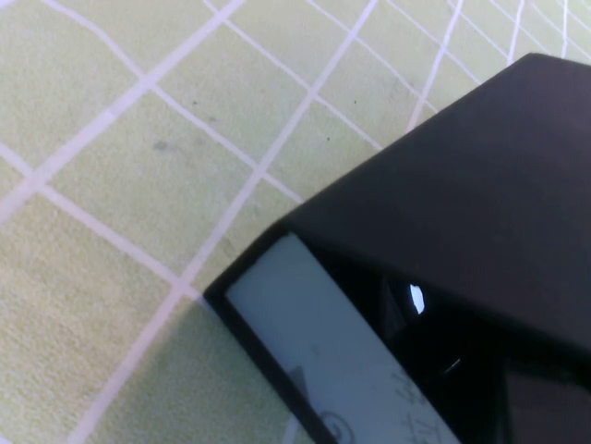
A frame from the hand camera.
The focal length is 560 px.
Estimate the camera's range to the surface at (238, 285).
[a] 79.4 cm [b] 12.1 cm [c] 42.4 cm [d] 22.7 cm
b
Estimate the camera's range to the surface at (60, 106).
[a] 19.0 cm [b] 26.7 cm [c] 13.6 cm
c
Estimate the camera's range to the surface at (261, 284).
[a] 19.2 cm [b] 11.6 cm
b
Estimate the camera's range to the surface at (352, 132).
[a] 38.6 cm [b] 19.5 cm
b
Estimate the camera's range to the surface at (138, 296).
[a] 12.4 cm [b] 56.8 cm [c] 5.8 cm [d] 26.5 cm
a
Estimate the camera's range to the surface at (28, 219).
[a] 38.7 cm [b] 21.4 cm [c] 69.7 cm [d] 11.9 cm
d
